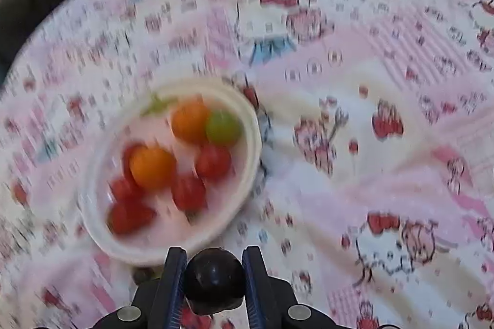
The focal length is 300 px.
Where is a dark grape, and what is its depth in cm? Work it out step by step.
Position in the image: (214, 286)
Opposite edges: (207, 248), (220, 311)
Span in the image = √((220 − 207)² + (311 − 248)²) = 64 px
Actual span ≈ 2.4 cm
Depth = focal length × actual span / span in the image = 300 × 2.4 / 64 = 11.2 cm
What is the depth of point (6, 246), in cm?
35.7
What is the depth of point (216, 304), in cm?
10.4
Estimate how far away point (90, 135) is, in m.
0.354
